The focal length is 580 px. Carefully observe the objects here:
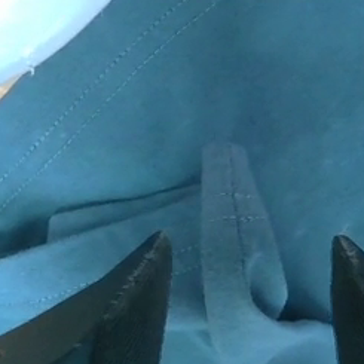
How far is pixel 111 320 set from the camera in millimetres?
94

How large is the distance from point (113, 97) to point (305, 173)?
0.07 m

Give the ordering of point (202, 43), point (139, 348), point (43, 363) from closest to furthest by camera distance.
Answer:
point (43, 363)
point (139, 348)
point (202, 43)

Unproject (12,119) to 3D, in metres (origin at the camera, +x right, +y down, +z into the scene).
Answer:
(-0.049, -0.018, 0.175)

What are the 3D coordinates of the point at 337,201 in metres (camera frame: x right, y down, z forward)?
(0.053, 0.007, 0.192)

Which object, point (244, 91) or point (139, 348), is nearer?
point (139, 348)

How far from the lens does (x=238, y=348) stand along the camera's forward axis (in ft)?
0.56

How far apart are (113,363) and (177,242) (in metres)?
0.09

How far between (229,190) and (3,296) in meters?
0.08

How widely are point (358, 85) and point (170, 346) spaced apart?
11.6cm

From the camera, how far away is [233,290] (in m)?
0.16

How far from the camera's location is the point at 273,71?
0.17 metres

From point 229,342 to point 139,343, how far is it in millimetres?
61

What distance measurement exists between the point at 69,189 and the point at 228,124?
5.3 centimetres

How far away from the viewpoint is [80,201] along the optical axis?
0.19 m

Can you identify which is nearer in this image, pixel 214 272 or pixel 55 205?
pixel 214 272

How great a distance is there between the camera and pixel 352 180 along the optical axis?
18.8cm

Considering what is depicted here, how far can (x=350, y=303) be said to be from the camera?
0.12 m

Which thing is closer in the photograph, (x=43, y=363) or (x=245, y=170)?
(x=43, y=363)

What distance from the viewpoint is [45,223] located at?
0.612 feet

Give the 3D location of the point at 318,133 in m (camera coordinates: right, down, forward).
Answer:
(0.044, -0.016, 0.182)

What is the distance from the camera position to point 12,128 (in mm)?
176

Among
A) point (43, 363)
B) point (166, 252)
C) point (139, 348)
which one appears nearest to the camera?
point (43, 363)
